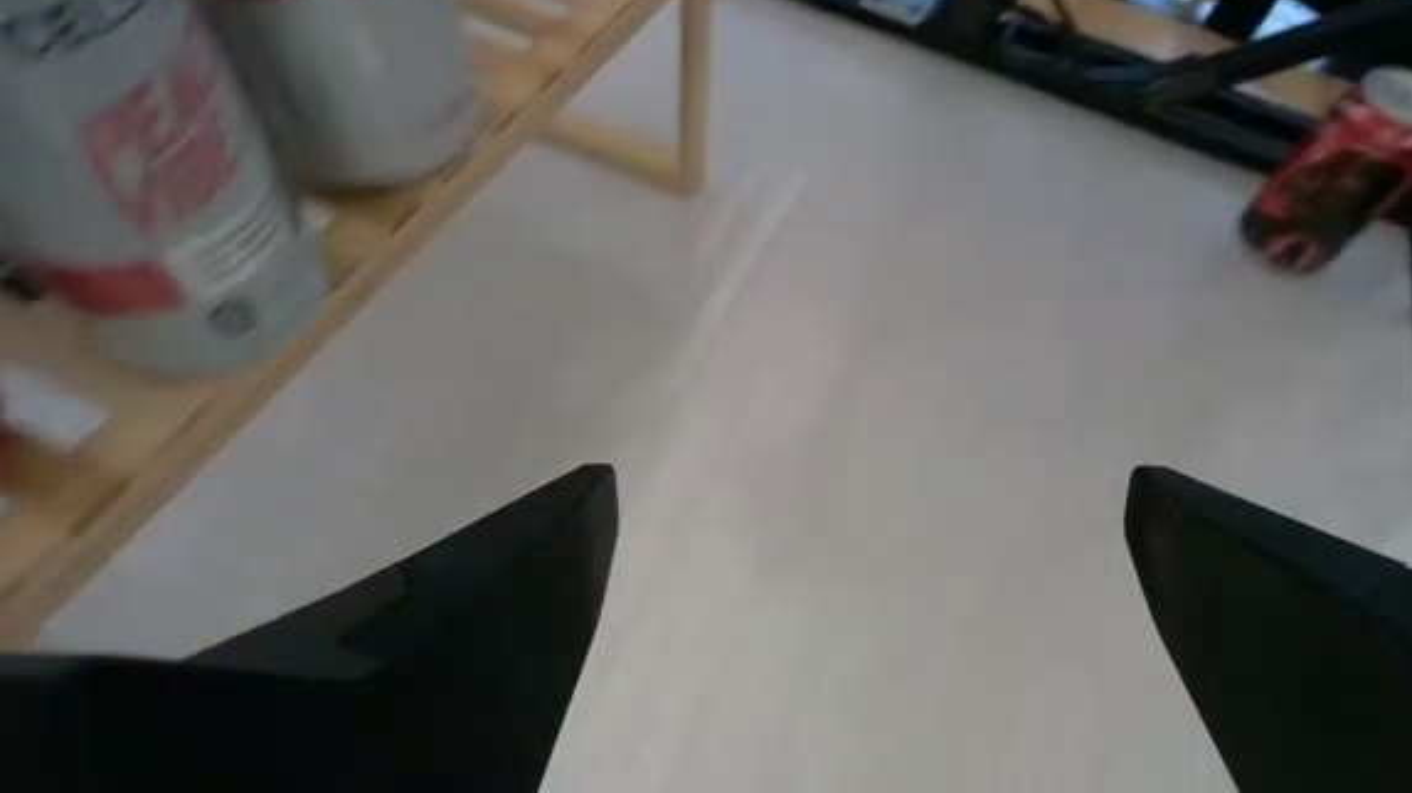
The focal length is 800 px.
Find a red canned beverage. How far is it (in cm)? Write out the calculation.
Location: (1376, 144)
Edge pixels: (1315, 133), (1388, 206)
Size in the image = √((1388 − 1315)² + (206 − 133)²) = 103 px
Actual size ≈ 6.1 cm
Distance from the camera = focal length × actual size / size in the image = 800 × 6.1 / 103 = 47.4 cm
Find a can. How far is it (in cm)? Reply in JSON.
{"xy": [151, 225], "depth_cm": 16.4}
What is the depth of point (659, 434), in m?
0.405
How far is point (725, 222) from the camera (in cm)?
49.2
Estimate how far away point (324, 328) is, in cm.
22.9
